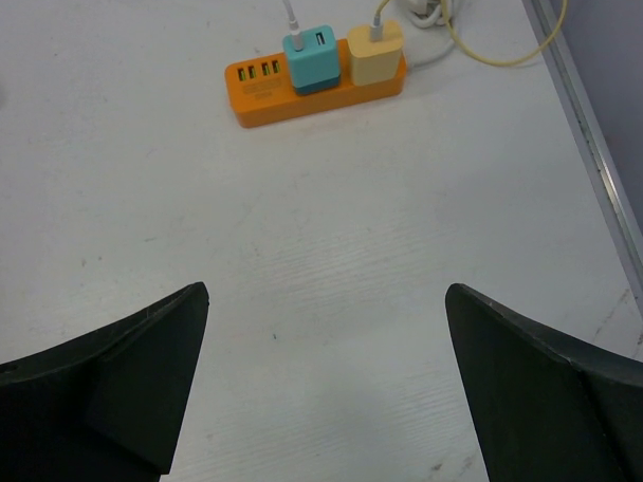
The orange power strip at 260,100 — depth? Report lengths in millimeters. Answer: 360 mm
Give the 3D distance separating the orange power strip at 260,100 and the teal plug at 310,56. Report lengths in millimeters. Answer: 66 mm
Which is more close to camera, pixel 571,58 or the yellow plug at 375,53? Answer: the yellow plug at 375,53
